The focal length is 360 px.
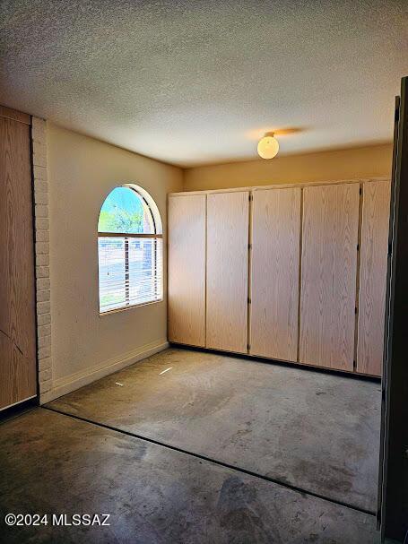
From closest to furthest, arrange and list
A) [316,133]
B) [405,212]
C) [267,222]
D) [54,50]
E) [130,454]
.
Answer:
[405,212], [54,50], [130,454], [316,133], [267,222]

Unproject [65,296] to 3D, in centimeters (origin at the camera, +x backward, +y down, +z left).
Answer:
(-346, 23, 133)

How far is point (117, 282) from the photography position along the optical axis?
4.13 meters

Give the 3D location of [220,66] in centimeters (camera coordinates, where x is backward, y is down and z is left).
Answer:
(-218, -124, -10)

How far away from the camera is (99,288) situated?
3854mm

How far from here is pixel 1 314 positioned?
290 centimetres

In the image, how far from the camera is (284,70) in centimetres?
221

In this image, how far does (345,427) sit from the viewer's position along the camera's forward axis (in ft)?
9.36

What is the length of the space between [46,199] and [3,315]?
107 cm

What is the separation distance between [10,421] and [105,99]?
8.59 ft

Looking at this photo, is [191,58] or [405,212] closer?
[405,212]

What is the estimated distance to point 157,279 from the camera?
4844 millimetres

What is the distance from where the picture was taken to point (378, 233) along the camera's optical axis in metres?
3.67

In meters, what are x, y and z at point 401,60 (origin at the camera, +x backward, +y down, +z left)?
(-2.11, -1.24, -1.15)

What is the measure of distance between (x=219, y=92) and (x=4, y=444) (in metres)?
2.93

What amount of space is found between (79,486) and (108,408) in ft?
3.38

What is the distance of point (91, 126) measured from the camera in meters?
3.29

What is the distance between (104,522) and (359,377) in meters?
2.99

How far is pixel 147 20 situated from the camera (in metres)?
1.73

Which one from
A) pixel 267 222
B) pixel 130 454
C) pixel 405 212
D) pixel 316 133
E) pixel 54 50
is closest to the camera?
pixel 405 212

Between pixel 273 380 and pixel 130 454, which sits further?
pixel 273 380

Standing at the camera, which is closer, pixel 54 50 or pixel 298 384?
pixel 54 50

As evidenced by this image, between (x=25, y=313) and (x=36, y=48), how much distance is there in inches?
79.9
